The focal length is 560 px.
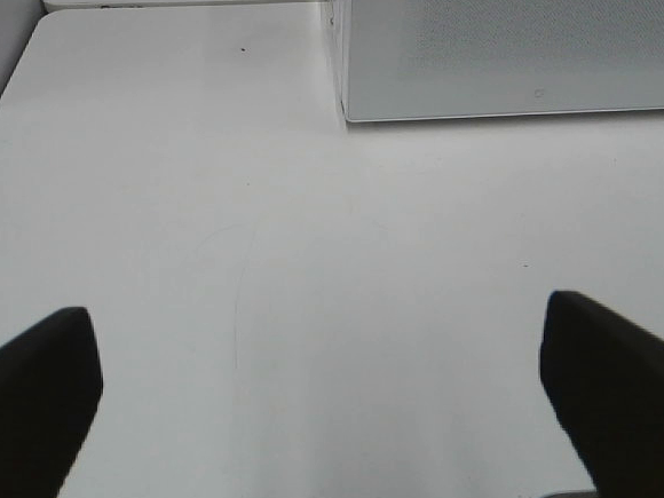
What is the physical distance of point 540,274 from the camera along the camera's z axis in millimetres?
431

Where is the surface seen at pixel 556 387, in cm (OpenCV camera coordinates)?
(4.6, 2.8, 12.0)

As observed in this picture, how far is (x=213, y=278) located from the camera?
0.43 meters

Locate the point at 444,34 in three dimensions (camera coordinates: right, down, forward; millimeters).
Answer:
(93, -178, 463)

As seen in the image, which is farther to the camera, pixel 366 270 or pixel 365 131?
pixel 365 131

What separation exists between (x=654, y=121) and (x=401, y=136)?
238 millimetres

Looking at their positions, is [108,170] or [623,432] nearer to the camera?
[623,432]

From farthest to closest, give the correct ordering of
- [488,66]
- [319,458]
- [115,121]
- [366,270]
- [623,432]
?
1. [115,121]
2. [488,66]
3. [366,270]
4. [319,458]
5. [623,432]

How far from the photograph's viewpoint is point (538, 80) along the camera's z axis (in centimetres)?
50.5

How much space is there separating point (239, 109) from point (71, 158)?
0.17 meters

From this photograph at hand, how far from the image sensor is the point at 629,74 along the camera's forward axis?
1.661 feet

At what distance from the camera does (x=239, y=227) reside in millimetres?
463

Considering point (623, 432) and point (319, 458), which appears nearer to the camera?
point (623, 432)

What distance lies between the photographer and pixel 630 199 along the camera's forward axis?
47.6cm

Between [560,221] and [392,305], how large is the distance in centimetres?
16.1

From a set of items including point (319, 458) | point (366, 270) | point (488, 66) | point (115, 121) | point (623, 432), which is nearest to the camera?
point (623, 432)

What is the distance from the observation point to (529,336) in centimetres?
40.0

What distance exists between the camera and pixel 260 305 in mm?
416

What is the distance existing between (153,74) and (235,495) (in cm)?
44.4

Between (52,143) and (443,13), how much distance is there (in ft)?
1.23

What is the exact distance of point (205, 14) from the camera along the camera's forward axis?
26.71 inches

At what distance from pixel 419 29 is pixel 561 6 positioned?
113 millimetres

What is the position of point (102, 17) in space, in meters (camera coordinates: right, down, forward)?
(-0.281, -0.283, 0.676)
